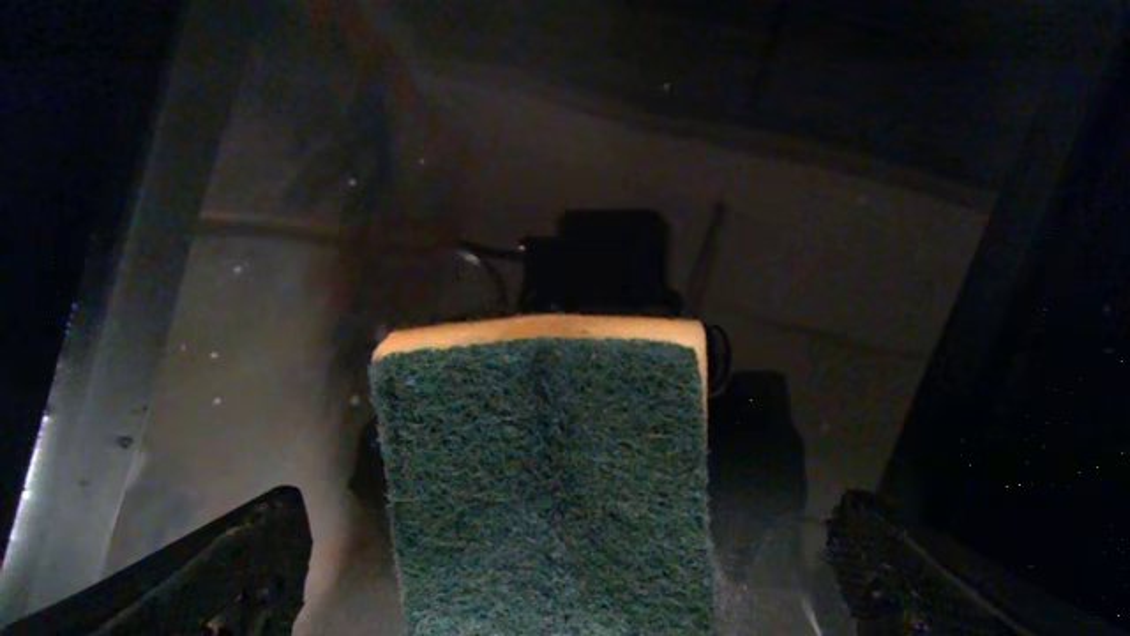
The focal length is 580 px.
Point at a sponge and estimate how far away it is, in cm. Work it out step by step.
Position in the image: (544, 460)
Edge pixels: (386, 481), (707, 472)
Span in the image = sqrt((707 - 386)^2 + (481 - 472)^2) = 321 px
Actual span: about 5.1 cm
Depth = focal length * actual span / span in the image = 580 * 5.1 / 321 = 9.2 cm
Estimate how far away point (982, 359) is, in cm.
10.9
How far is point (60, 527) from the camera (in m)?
0.118
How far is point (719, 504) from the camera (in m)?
0.113
